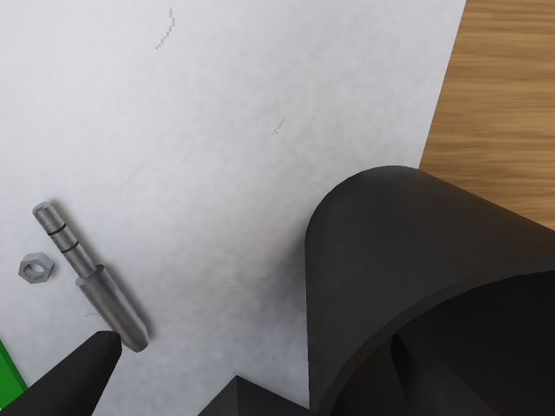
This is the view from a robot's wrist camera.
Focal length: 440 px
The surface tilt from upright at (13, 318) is 90°.
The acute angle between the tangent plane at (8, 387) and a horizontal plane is 0°.
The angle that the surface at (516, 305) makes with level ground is 80°.
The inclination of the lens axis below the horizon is 63°.
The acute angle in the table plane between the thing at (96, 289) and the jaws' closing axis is 69°.
